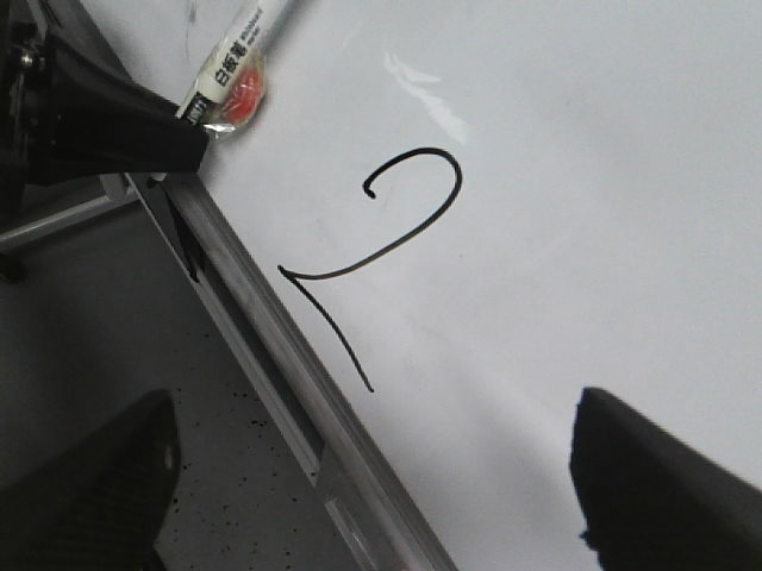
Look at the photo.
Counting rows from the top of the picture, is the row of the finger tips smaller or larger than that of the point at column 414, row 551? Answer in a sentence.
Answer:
The row number is smaller for the finger tips.
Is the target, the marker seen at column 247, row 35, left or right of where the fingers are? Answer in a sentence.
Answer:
Relative to the gripper, the marker seen at column 247, row 35 is on the left.
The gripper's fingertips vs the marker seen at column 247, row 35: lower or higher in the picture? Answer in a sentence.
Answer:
The gripper's fingertips are lower in the picture.
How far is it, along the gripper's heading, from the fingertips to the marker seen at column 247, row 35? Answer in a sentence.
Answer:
Projected onto the approach axis, the distance from the fingertips to the marker seen at column 247, row 35 comes to 19.9 cm.
